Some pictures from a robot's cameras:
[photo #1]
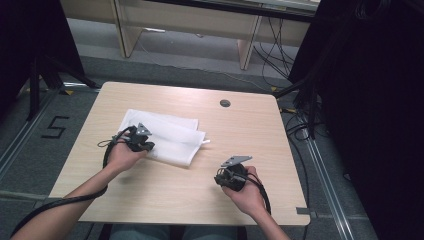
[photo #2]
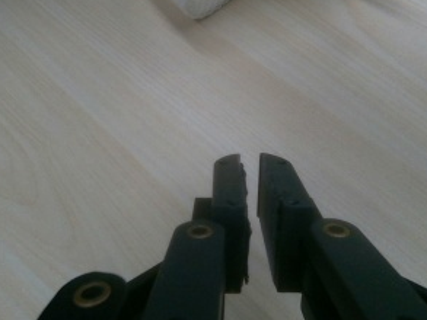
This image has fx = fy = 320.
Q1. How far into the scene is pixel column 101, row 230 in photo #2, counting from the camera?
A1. approximately 5.5 in

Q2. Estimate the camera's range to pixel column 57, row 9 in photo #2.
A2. approximately 7.3 in

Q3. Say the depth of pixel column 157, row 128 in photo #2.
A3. approximately 6.0 in

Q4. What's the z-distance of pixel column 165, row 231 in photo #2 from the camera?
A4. approximately 5.4 in

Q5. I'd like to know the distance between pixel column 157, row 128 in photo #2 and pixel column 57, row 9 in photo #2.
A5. approximately 4.1 in

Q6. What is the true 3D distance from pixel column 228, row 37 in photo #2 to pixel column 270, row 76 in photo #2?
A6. approximately 1.2 in

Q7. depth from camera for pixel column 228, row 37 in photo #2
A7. approximately 6.4 in

